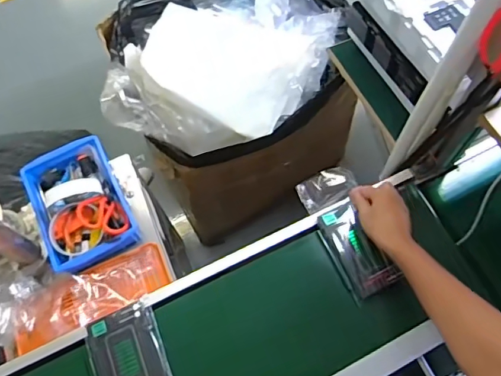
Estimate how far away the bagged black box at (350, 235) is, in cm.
70.8
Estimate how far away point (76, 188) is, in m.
0.76
